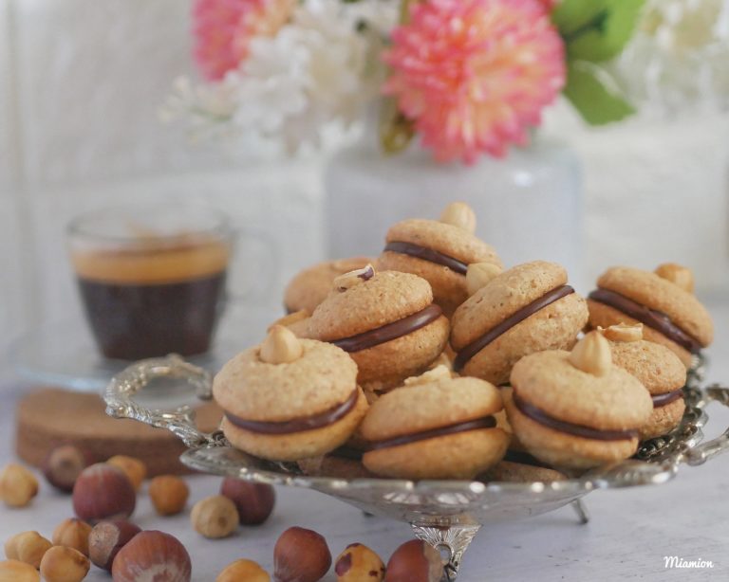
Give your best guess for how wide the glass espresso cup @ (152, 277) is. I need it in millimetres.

approximately 60 mm

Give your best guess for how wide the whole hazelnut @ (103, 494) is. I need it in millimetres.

approximately 19 mm

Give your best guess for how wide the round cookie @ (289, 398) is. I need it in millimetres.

approximately 42 mm

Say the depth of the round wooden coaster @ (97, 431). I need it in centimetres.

approximately 55.3 cm

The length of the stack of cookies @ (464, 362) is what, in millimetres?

approximately 147 mm

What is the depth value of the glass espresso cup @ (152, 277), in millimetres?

approximately 584 mm

